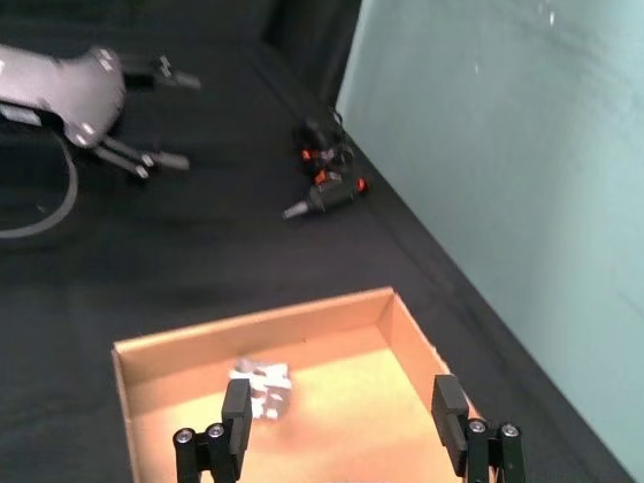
### From where the camera stands, is the spot at pixel (160, 90) or the spot at pixel (438, 53) closer?
spot at pixel (160, 90)

### Tell me if the spot at pixel (352, 113) is beyond 80 inches from the camera. Yes or no?
No

### Check whether the distance from the camera to the spot at pixel (263, 138) exceeds 40 inches. Yes or no?
No

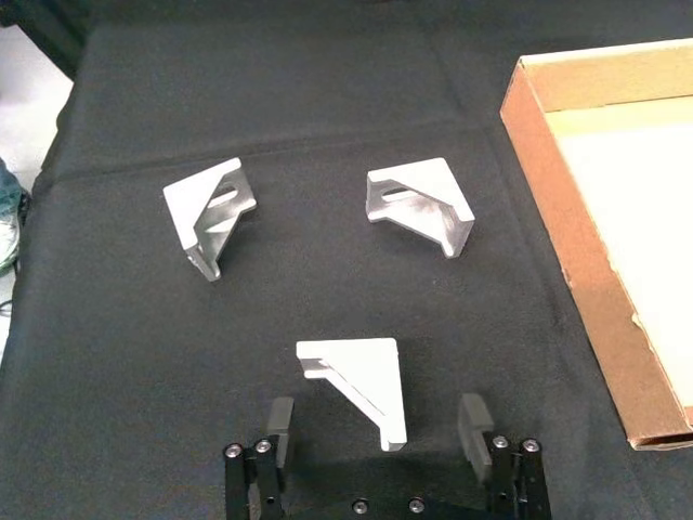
### From where the camera stands, is the spot at pixel (558, 50) or the spot at pixel (258, 258) closer?
spot at pixel (258, 258)

### Tell me if the spot at pixel (640, 264) is beyond 20 inches from the camera. Yes or no?
No

### Check whether the distance from the camera to the spot at pixel (77, 315) exceeds 4 inches. Yes or no?
Yes

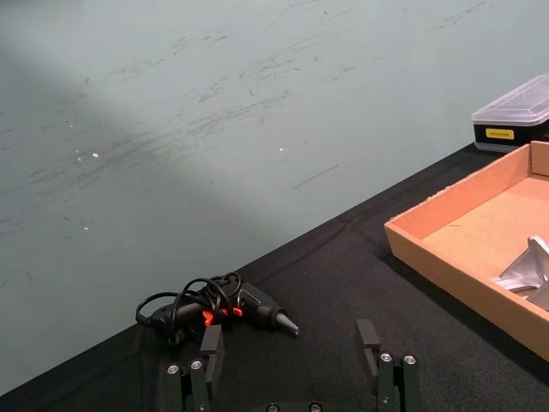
### From where the camera stands, is the spot at pixel (351, 39) or the spot at pixel (24, 384) closer?
spot at pixel (24, 384)

### Tell me if the spot at pixel (249, 228) is beyond 20 inches from the camera. Yes or no?
Yes

### Check whether the distance from the camera to the spot at pixel (4, 110) exceeds 30 inches. Yes or no?
No

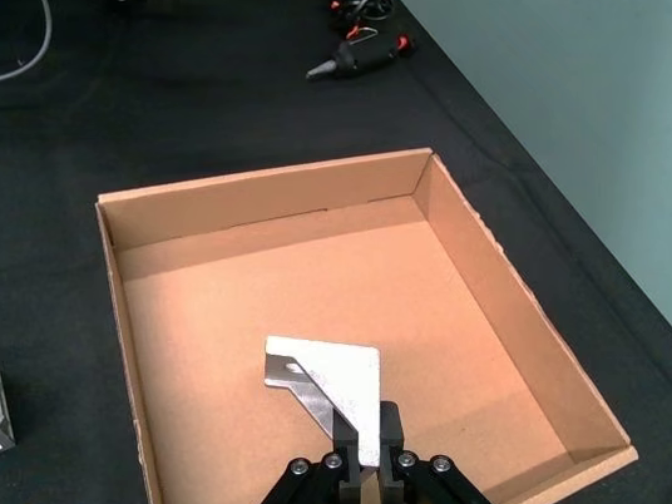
### From where the camera stands, is the spot at pixel (619, 90) or the spot at pixel (484, 4) closer?
spot at pixel (619, 90)

### Tell me if the spot at pixel (449, 361) is beyond 7 inches from the camera. Yes or no?
Yes

### Check whether the distance from the camera to the spot at pixel (524, 83) exceeds 13 inches. Yes or no?
Yes

